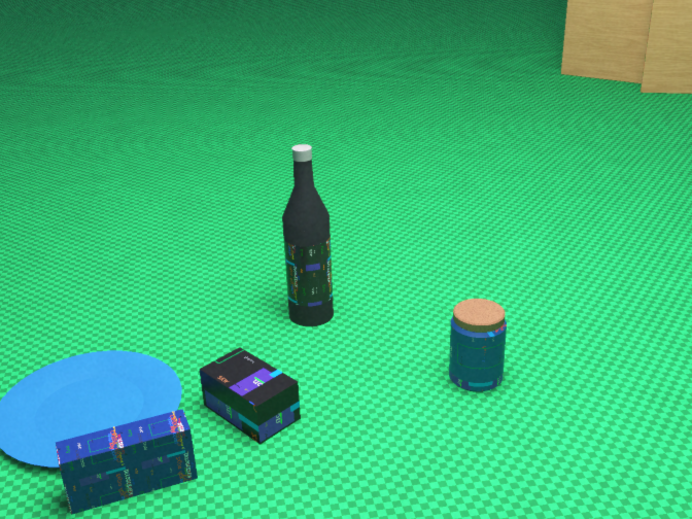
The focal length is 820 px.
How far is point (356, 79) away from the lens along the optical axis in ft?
8.838

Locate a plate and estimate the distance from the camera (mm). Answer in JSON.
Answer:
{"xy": [81, 402], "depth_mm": 1193}

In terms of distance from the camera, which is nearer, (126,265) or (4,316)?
(4,316)

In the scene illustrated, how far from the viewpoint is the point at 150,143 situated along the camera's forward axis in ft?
7.244

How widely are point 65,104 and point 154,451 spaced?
1.843m

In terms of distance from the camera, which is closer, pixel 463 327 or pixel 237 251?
pixel 463 327

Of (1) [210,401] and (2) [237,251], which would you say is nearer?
(1) [210,401]

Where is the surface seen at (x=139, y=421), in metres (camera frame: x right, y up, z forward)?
(-0.261, -0.205, 1.027)

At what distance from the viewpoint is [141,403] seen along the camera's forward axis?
3.895ft

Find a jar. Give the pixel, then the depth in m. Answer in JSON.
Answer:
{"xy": [477, 345], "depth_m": 1.155}

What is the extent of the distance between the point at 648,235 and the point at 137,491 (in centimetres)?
109.9

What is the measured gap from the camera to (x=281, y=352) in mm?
1301

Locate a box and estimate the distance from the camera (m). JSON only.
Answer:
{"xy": [126, 460], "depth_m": 0.996}

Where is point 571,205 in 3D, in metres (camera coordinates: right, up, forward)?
(0.477, 0.115, 1.765)

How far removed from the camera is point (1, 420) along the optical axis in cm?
114.4

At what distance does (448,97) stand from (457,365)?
4.767 ft

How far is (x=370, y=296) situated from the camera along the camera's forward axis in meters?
1.451

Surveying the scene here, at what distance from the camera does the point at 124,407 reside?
118.0 centimetres

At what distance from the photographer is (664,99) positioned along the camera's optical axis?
2.390 meters

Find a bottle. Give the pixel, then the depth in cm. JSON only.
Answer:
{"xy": [307, 247], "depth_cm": 129.8}

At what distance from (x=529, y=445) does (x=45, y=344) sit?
0.786m
